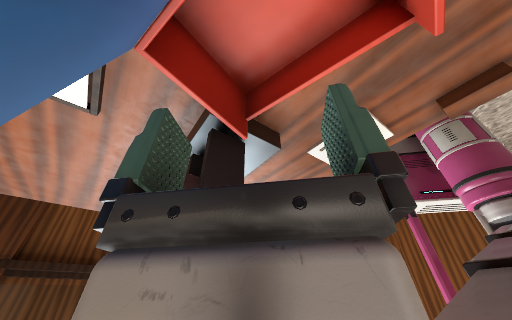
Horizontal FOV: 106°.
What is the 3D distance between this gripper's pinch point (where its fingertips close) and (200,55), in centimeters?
22.2

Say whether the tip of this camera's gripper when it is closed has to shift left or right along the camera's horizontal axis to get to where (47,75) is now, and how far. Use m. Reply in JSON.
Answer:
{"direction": "left", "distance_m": 0.106}

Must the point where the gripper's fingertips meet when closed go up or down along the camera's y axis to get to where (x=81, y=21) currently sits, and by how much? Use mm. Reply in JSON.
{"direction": "up", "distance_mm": 36}

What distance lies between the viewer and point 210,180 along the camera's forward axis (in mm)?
325

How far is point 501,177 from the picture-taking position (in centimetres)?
71.7

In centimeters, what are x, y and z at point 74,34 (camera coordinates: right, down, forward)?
(-8.6, -5.9, 9.2)

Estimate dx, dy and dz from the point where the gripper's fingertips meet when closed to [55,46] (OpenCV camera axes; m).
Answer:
(-0.086, -0.025, -0.041)

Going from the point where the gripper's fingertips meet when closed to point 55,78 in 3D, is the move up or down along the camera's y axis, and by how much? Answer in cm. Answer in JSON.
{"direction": "up", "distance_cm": 2.1}

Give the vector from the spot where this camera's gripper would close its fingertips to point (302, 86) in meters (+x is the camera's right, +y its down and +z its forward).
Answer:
(0.072, -0.081, 0.156)

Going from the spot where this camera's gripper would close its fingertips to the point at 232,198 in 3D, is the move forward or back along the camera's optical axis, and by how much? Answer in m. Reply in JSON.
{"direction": "back", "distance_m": 0.061}

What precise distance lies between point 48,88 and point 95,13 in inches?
2.37

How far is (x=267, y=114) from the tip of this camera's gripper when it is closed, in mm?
310

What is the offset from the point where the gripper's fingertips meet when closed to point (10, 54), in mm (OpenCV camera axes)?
(-83, -11, -60)

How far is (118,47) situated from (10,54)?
0.360 feet

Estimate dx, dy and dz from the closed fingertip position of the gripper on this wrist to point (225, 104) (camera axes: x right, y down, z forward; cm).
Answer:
(-4.2, -5.8, 16.8)

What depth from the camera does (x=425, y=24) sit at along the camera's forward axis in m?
0.203

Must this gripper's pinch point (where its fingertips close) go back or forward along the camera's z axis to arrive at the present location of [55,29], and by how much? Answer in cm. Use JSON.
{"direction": "back", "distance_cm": 5.1}

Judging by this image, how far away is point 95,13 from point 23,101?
2.49 inches

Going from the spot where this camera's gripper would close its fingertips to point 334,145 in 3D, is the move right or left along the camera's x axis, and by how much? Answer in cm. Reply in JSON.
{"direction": "right", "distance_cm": 4.7}

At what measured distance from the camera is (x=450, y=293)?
808 millimetres
